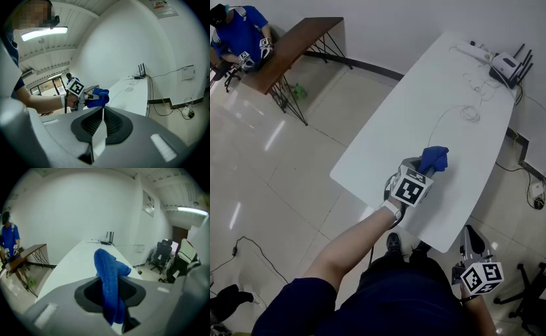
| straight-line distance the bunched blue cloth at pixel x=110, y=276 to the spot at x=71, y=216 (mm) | 1085 |
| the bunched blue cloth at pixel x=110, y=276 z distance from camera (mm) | 74 |
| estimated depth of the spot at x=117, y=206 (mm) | 761 |
